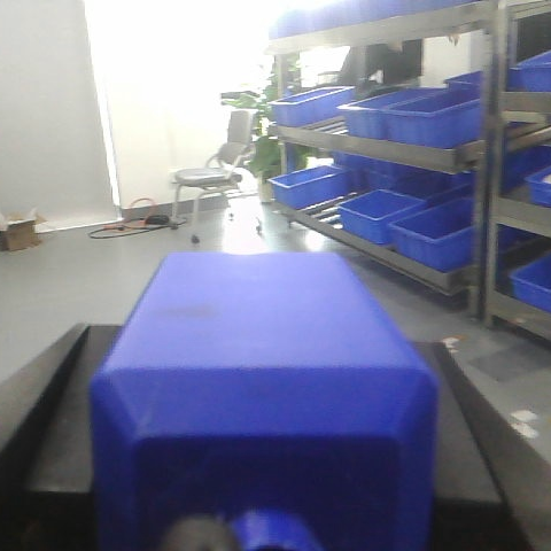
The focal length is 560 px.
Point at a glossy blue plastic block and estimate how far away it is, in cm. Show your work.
Position in the image: (260, 392)
Edge pixels: (91, 401), (436, 401)
Span in pixels = 436 - 91 = 345 px
Actual span: about 4.2 cm
Distance from the camera = focal length * actual span / span in pixels = 560 * 4.2 / 345 = 6.8 cm
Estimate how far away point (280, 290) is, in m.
0.096
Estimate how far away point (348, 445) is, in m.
0.064
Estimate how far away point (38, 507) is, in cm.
7.4
